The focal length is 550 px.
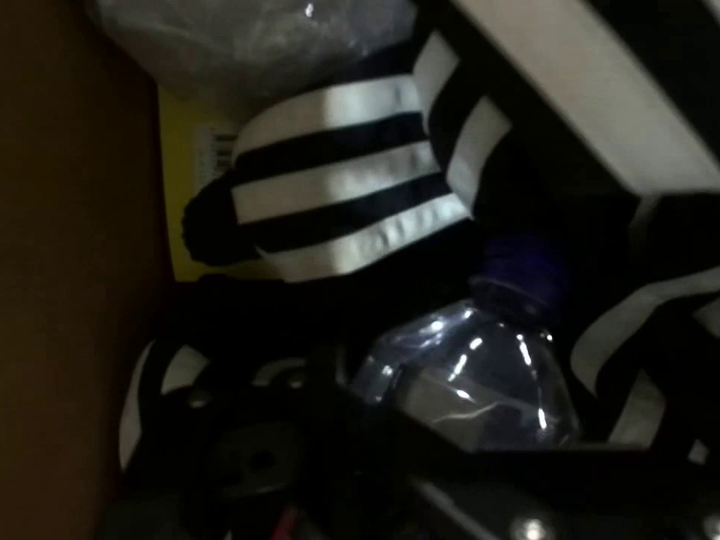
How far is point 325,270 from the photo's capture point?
0.478ft

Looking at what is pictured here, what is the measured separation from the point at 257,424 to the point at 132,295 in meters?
0.094

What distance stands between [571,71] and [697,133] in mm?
19

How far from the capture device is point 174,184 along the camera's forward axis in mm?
201

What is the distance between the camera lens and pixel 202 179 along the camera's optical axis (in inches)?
7.84

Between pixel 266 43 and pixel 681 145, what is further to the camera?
pixel 266 43

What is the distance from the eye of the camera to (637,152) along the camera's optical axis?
2.93 inches

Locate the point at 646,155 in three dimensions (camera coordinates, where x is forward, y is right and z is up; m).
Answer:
(0.074, 0.040, 0.016)

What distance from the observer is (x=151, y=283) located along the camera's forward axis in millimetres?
198

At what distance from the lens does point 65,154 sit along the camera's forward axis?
0.503 ft

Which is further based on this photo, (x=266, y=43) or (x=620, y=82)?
(x=266, y=43)

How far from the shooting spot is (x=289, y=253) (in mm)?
147

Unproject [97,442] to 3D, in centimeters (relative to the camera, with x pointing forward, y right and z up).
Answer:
(16.9, -7.7, -5.1)

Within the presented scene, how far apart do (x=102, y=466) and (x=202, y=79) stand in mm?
117

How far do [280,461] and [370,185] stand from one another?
7.1 cm

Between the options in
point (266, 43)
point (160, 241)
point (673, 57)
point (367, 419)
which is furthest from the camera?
point (160, 241)

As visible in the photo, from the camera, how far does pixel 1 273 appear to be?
131 millimetres
